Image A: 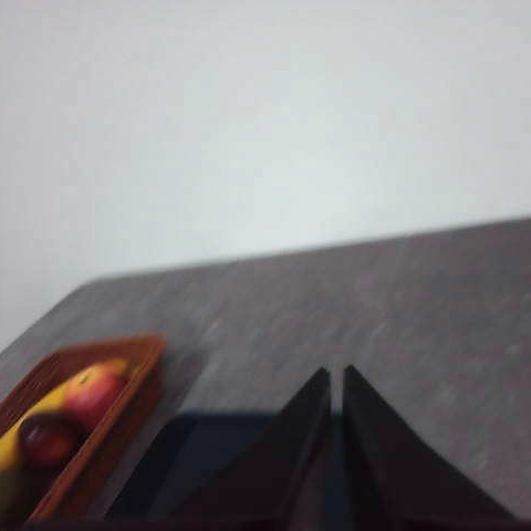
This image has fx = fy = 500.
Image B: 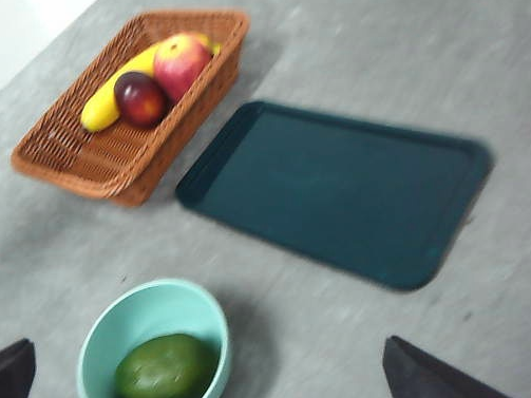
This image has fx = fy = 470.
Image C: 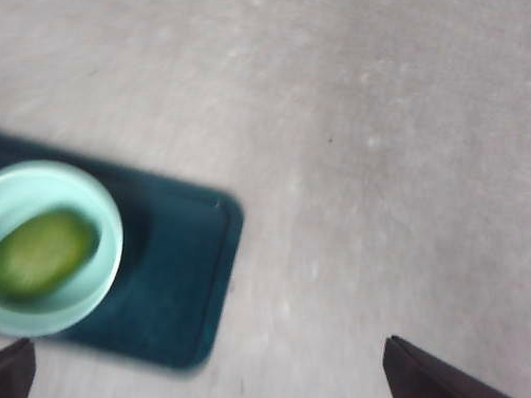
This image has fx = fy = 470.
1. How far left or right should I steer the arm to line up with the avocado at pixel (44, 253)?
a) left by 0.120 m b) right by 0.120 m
a) left by 0.120 m
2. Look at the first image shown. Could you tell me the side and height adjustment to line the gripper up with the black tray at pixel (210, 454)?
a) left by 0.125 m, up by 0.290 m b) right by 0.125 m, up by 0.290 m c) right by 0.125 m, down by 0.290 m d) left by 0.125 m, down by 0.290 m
d) left by 0.125 m, down by 0.290 m
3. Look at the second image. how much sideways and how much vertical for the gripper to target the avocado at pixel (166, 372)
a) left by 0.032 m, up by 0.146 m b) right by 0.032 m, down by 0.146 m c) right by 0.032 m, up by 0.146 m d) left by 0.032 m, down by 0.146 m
d) left by 0.032 m, down by 0.146 m
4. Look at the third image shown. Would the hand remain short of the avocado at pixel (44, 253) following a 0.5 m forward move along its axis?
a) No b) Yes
a) No
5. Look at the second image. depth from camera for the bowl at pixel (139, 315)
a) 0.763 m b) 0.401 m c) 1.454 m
b) 0.401 m
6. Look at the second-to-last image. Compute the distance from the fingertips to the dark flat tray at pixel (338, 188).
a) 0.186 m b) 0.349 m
b) 0.349 m
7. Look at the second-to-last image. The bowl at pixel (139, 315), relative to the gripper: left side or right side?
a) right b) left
b) left
